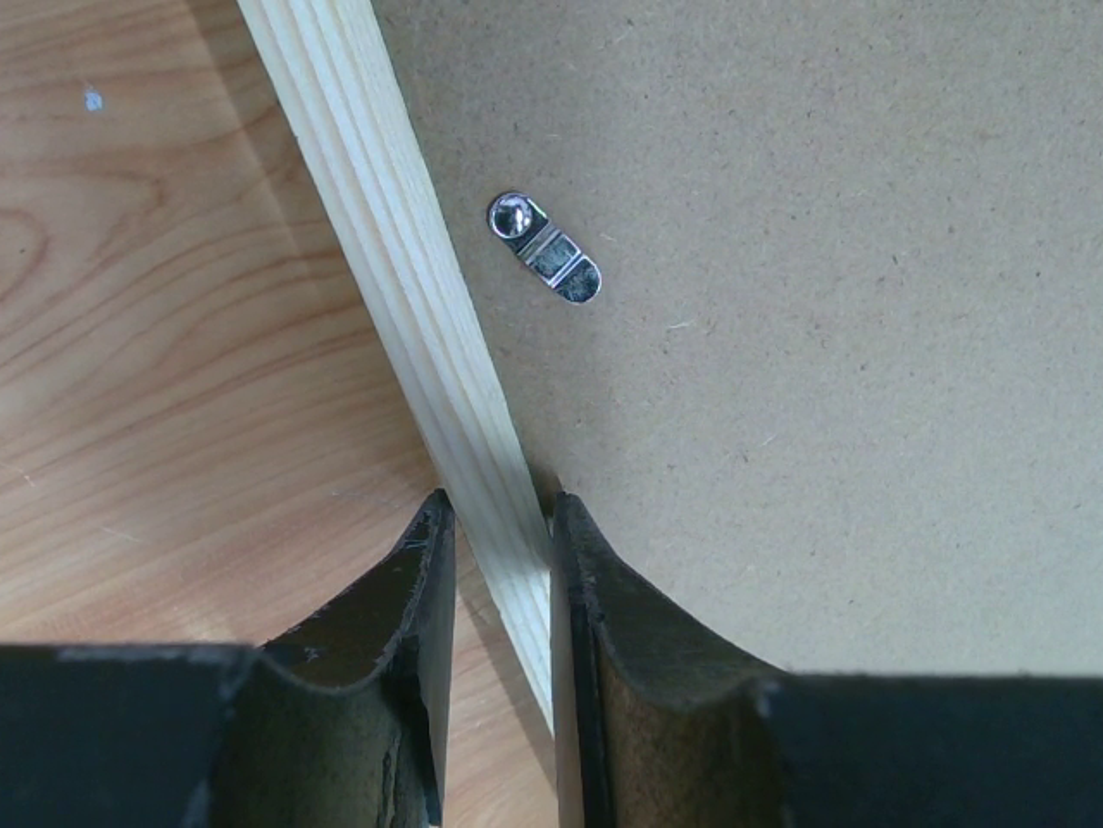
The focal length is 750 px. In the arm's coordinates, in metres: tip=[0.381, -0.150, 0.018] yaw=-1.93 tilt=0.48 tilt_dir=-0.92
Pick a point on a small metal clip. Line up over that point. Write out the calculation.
Small metal clip: pixel (521, 225)
Spot straight below the gripper: (504, 508)
Gap right in the image: about 0.003 m
Gap up in the image: about 0.055 m
Image right, in the arm's axes = (cos(yaw), sin(yaw)) = (cos(-1.93), sin(-1.93)) = (-0.352, -0.936)
Image up, in the arm's axes = (-sin(yaw), cos(yaw)) = (0.936, -0.352)
Move = gap right * image right + gap up * image up = 0.003 * (-0.352, -0.936) + 0.055 * (0.936, -0.352) = (0.050, -0.022) m
Goal = tip + move = (0.381, -0.150) + (0.050, -0.022) = (0.431, -0.172) m
Distance to move = sqrt(0.050^2 + (-0.022)^2) = 0.055 m
Lined up before the move (within 0.02 m)? 0.055 >= 0.02, so no
